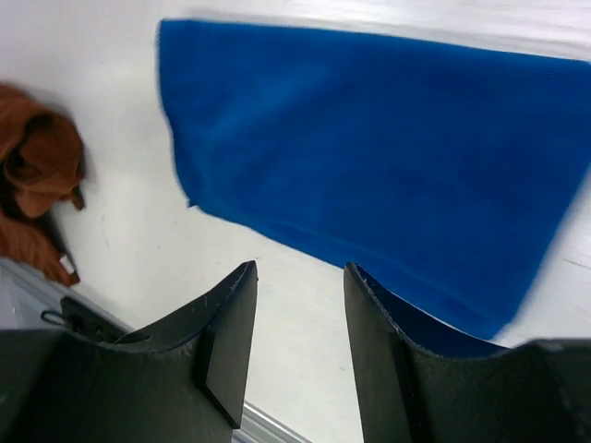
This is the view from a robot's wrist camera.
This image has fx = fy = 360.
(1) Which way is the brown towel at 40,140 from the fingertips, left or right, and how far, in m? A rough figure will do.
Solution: 0.29 m left.
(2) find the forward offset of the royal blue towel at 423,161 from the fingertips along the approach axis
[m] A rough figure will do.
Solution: Close to 0.09 m.
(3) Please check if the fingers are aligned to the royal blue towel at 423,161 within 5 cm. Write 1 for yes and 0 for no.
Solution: 0
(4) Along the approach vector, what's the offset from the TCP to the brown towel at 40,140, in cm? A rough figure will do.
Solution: Estimated 24 cm.
